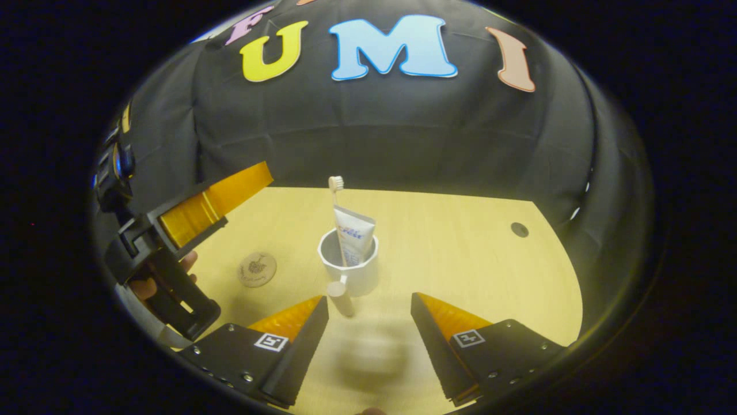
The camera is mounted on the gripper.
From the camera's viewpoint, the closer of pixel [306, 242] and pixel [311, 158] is pixel [306, 242].
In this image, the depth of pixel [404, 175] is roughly fifty-nine centimetres.
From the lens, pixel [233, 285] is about twenty-seven centimetres away.
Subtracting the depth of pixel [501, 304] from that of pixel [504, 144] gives twenty-one centimetres.
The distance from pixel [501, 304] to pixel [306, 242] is forty-two centimetres.
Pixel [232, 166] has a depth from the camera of sixty-eight centimetres.
